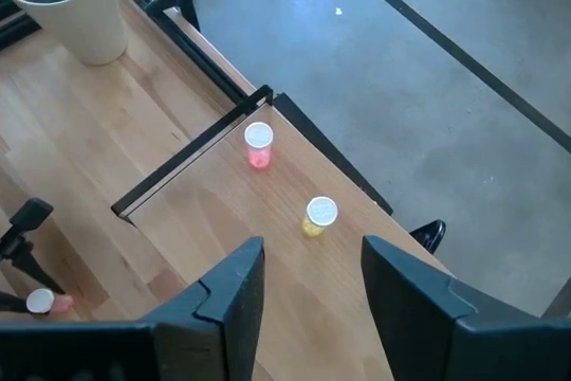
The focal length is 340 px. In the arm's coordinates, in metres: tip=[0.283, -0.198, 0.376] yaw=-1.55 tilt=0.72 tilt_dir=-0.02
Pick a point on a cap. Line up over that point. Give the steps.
Cap: pixel (323, 207)
Where the gripper would land: (287, 297)
Offset right in the picture ≈ 0.028 m
Offset up in the picture ≈ 0.071 m
Picture right, in the arm's axes = (cos(yaw), sin(yaw)) = (cos(-1.55), sin(-1.55)) = (0.021, -1.000)
Picture up, in the arm's axes = (-sin(yaw), cos(yaw)) = (1.000, 0.021)
Move = offset right × picture right + offset up × picture up = 0.028 × (0.021, -1.000) + 0.071 × (1.000, 0.021) = (0.072, -0.027) m
Target = tip + move = (0.283, -0.198) + (0.072, -0.027) = (0.355, -0.225) m
Distance to move = √(0.072² + (-0.027)²) = 0.077 m
Lined up to begin with (within 0.02 m)? 0.077 ≥ 0.02, so no
